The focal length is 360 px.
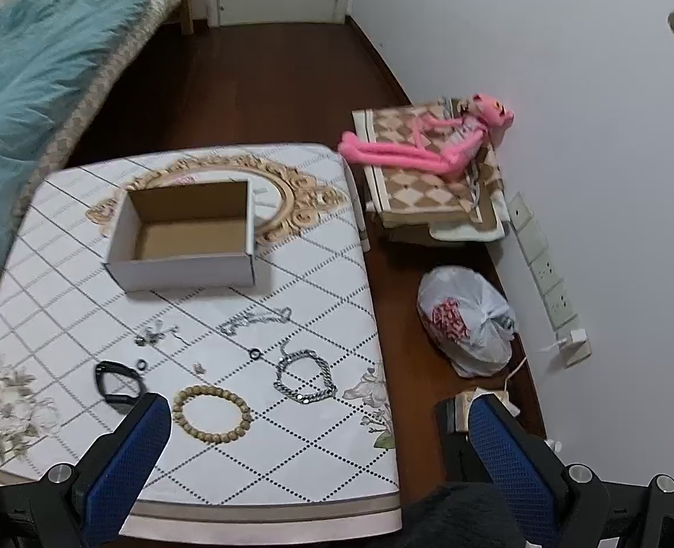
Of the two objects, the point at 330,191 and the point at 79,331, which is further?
the point at 330,191

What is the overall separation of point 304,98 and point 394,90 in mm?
440

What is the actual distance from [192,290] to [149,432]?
1.183ft

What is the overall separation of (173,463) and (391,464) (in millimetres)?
236

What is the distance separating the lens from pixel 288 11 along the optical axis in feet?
6.378

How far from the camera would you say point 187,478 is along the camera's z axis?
307mm

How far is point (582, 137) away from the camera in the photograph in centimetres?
57.4

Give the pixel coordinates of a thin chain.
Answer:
[256,319]

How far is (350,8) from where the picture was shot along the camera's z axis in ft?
6.456

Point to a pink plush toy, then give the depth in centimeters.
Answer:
(426, 150), 95.7 centimeters

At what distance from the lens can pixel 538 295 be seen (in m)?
0.781

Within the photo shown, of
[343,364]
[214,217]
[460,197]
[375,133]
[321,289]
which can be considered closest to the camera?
[343,364]

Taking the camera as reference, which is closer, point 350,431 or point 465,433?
point 350,431

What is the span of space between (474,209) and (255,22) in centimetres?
210.2

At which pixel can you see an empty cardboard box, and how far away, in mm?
(185, 240), 459 mm

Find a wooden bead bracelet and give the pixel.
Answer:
(213,414)

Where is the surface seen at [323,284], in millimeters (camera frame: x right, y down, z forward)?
(-17, 14, 452)

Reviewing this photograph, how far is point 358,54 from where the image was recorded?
1794mm

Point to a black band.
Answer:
(119,385)

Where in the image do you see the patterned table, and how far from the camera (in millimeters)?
(310,457), 339 millimeters

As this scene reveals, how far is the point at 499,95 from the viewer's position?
2.686 ft

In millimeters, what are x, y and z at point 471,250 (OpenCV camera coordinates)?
(422, -77, 1069)

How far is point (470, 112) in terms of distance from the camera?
0.936 m
